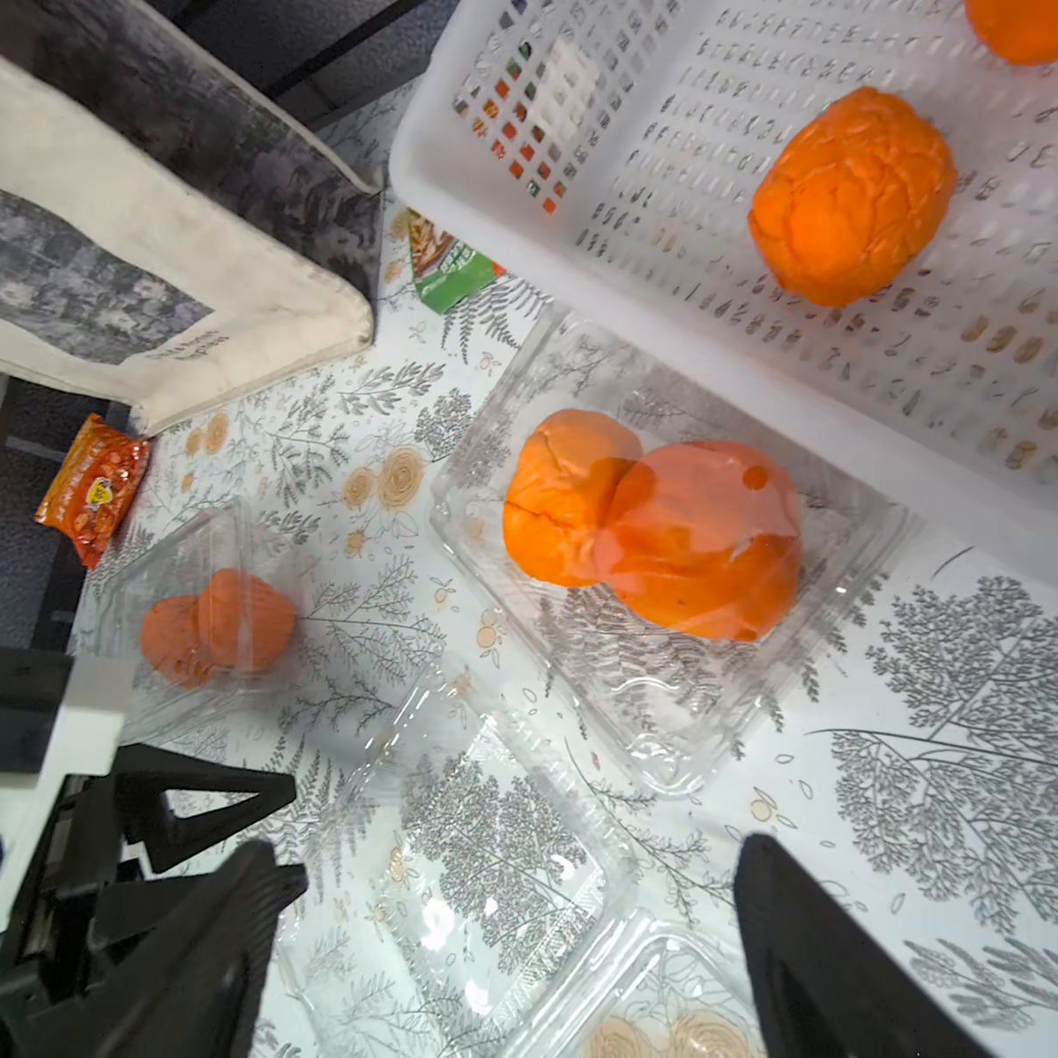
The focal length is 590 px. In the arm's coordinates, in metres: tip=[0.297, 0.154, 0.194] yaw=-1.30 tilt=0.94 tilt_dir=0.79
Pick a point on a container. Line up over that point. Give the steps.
Container: at (670, 692)
Going straight down, the gripper lands at: (760, 795)
Error right in the picture ≈ -0.034 m
Error up in the picture ≈ 0.038 m
Picture right, in the arm's axes = (cos(yaw), sin(yaw)) = (cos(-1.30), sin(-1.30)) = (0.267, -0.964)
Picture up, in the arm's axes = (-sin(yaw), cos(yaw)) = (0.964, 0.267)
Move = error right · picture right + error up · picture up = -0.034 · (0.267, -0.964) + 0.038 · (0.964, 0.267) = (0.028, 0.043) m
Goal = tip + move = (0.297, 0.154) + (0.028, 0.043) = (0.325, 0.197) m
Length of the move = √(0.028² + 0.043²) = 0.051 m
Lined up before moving (within 0.02 m)? 0.051 ≥ 0.02, so no
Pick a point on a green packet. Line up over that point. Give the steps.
Green packet: at (452, 270)
Going straight down, the gripper lands at: (760, 795)
Error right in the picture ≈ -0.159 m
Error up in the picture ≈ 0.303 m
Picture right, in the arm's axes = (cos(yaw), sin(yaw)) = (cos(-1.30), sin(-1.30)) = (0.267, -0.964)
Picture up, in the arm's axes = (-sin(yaw), cos(yaw)) = (0.964, 0.267)
Move = error right · picture right + error up · picture up = -0.159 · (0.267, -0.964) + 0.303 · (0.964, 0.267) = (0.250, 0.234) m
Goal = tip + move = (0.297, 0.154) + (0.250, 0.234) = (0.547, 0.388) m
Length of the move = √(0.250² + 0.234²) = 0.342 m
Lined up before moving (within 0.02 m)? 0.342 ≥ 0.02, so no
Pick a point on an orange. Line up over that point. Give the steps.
Orange: at (853, 196)
Going straight down, the gripper lands at: (760, 795)
Error right in the picture ≈ 0.068 m
Error up in the picture ≈ 0.202 m
Picture right, in the arm's axes = (cos(yaw), sin(yaw)) = (cos(-1.30), sin(-1.30)) = (0.267, -0.964)
Picture up, in the arm's axes = (-sin(yaw), cos(yaw)) = (0.964, 0.267)
Move = error right · picture right + error up · picture up = 0.068 · (0.267, -0.964) + 0.202 · (0.964, 0.267) = (0.213, -0.012) m
Goal = tip + move = (0.297, 0.154) + (0.213, -0.012) = (0.510, 0.142) m
Length of the move = √(0.213² + (-0.012)²) = 0.213 m
Lined up before moving (within 0.02 m)? 0.213 ≥ 0.02, so no
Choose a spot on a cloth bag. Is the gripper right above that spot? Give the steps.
Cloth bag: at (24, 185)
Going straight down, the gripper lands at: (760, 795)
Error right in the picture ≈ -0.318 m
Error up in the picture ≈ 0.298 m
Picture right, in the arm's axes = (cos(yaw), sin(yaw)) = (cos(-1.30), sin(-1.30)) = (0.267, -0.964)
Picture up, in the arm's axes = (-sin(yaw), cos(yaw)) = (0.964, 0.267)
Move = error right · picture right + error up · picture up = -0.318 · (0.267, -0.964) + 0.298 · (0.964, 0.267) = (0.202, 0.386) m
Goal = tip + move = (0.297, 0.154) + (0.202, 0.386) = (0.499, 0.540) m
Length of the move = √(0.202² + 0.386²) = 0.436 m
Lined up (within 0.02 m)? 0.436 ≥ 0.02, so no
